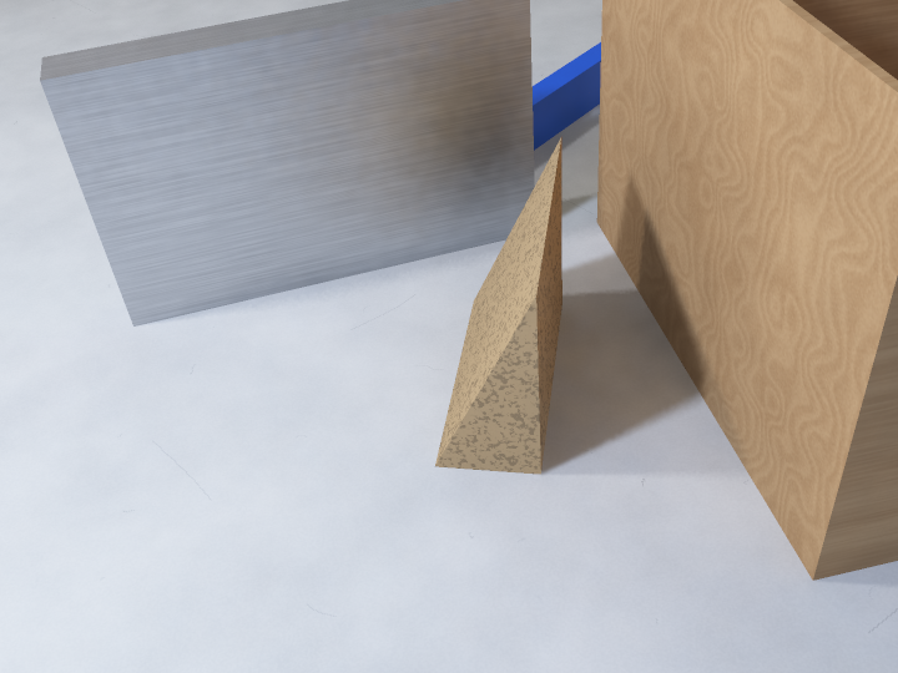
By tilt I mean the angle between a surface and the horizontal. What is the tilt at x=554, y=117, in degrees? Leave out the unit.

90

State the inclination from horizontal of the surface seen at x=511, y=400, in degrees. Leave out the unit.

90

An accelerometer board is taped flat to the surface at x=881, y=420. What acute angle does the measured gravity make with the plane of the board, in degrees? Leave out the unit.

0

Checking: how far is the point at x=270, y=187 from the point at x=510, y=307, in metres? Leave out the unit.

0.124

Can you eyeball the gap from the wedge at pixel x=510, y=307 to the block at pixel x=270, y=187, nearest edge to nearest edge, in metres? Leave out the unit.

0.036

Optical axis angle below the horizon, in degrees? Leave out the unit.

40

